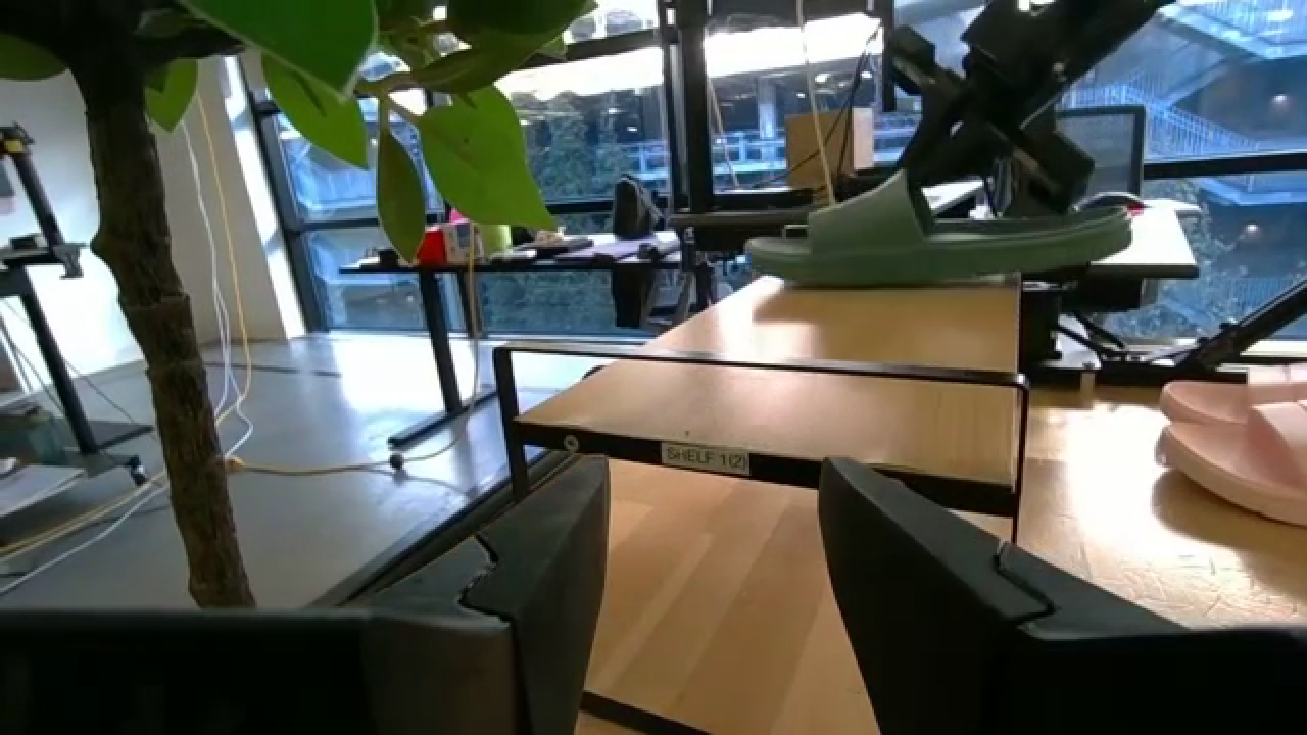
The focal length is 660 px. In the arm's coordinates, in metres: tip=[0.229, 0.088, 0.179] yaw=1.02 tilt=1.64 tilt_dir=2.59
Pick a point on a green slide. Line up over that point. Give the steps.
Green slide: at (969, 248)
Going straight down, the gripper lands: below the picture
Offset right in the picture ≈ 0.208 m
Offset up in the picture ≈ 0.379 m
Picture right, in the arm's axes = (cos(yaw), sin(yaw)) = (cos(1.02), sin(1.02)) = (0.523, 0.852)
Picture up, in the arm's axes = (-sin(yaw), cos(yaw)) = (-0.852, 0.523)
Move = offset right · picture right + offset up · picture up = 0.208 · (0.523, 0.852) + 0.379 · (-0.852, 0.523) = (-0.214, 0.375) m
New position = tip + move = (0.229, 0.088) + (-0.214, 0.375) = (0.015, 0.463) m
Distance to move = √((-0.214)² + 0.375²) = 0.432 m
Lined up already (within 0.02 m)? 0.432 ≥ 0.02, so no
